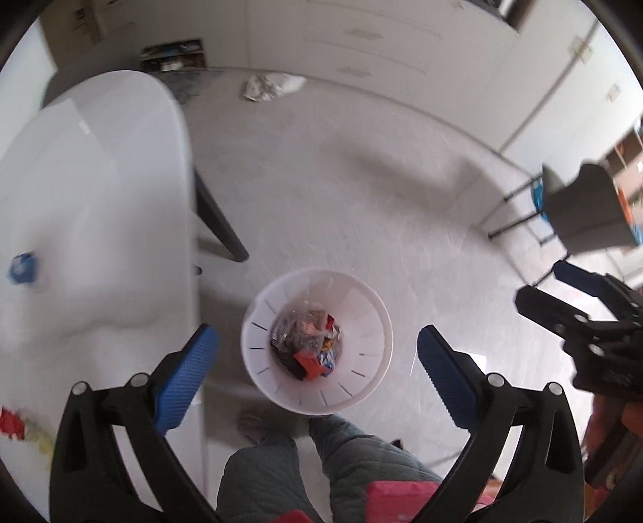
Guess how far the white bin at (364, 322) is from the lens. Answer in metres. About 0.501m.
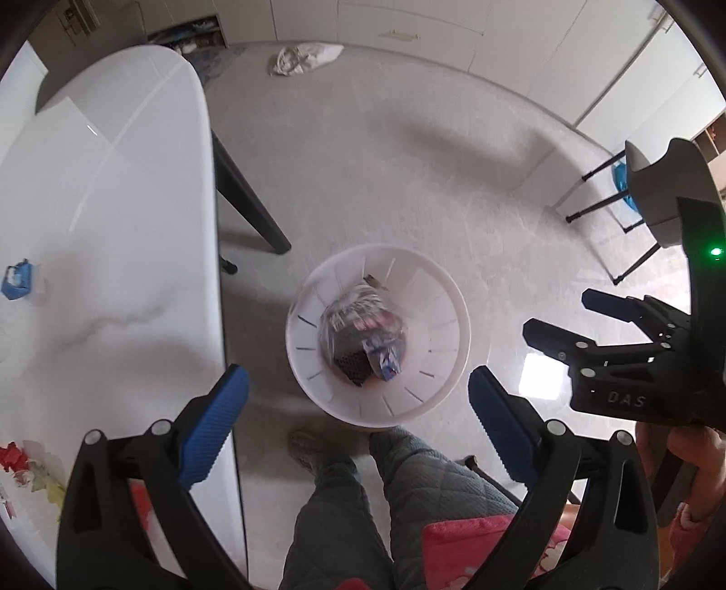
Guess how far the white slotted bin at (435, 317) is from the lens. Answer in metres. About 0.487m.
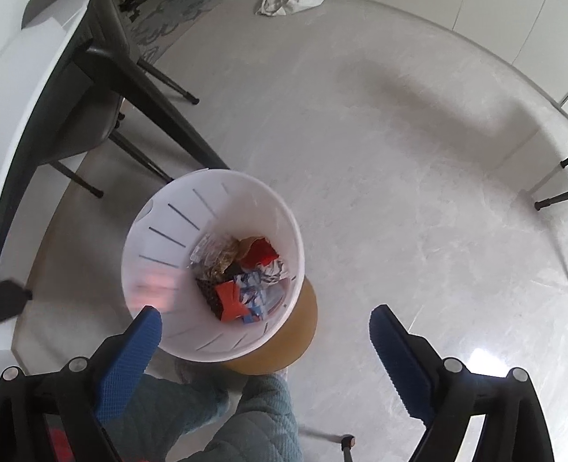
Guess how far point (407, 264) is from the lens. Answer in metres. About 0.796m.
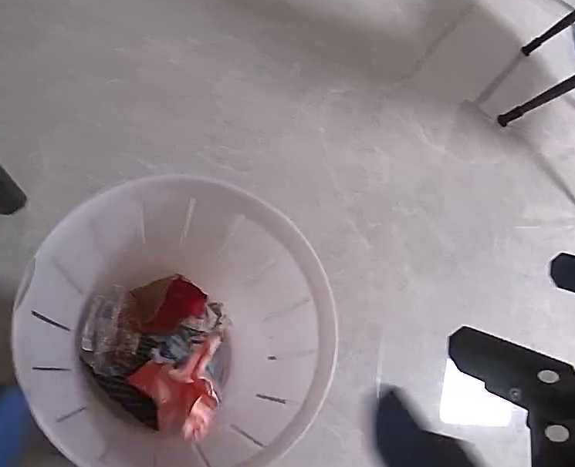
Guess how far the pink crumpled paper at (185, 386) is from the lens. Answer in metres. About 0.511m.
